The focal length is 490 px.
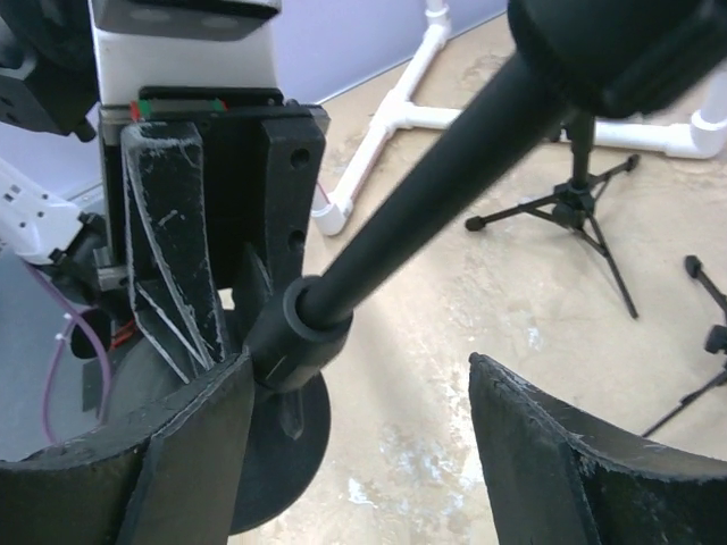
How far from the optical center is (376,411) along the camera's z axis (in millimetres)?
462

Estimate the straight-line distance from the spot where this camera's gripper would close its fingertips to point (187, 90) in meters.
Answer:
0.107

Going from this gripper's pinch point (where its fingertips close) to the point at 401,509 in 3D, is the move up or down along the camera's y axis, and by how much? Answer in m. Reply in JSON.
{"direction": "down", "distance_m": 0.170}

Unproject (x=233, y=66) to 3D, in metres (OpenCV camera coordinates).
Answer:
(-0.043, -0.069, 0.166)

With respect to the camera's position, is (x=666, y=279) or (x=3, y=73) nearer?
(x=3, y=73)

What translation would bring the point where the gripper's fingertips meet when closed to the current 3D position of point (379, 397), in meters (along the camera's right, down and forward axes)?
(0.016, 0.092, 0.321)

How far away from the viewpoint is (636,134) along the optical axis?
1.707 feet

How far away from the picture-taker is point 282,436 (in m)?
0.204

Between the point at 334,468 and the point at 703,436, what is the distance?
0.990 ft

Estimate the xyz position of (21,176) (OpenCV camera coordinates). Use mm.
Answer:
(-327, -91, 471)

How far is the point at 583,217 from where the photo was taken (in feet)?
1.499

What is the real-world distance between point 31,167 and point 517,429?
34.81 inches

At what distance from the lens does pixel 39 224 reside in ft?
1.565

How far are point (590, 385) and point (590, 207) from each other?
0.158m

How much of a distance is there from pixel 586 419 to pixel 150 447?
77 mm

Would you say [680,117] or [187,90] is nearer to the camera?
[187,90]

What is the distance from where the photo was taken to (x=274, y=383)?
0.142m

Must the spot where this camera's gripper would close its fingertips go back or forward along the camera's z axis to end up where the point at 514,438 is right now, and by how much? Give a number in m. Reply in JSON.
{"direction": "back", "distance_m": 0.044}

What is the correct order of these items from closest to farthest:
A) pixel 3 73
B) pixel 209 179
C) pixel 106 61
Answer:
pixel 106 61 → pixel 209 179 → pixel 3 73

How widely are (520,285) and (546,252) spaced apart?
4.7 centimetres

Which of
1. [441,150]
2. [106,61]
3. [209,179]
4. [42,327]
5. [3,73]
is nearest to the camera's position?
[441,150]

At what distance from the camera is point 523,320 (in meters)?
0.468

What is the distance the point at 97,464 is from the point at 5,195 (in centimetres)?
50.0

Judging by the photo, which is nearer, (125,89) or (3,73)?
(125,89)

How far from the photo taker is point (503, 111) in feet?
0.203

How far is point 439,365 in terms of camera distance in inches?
18.44

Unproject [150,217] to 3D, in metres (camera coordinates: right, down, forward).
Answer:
(-0.068, -0.017, 0.157)
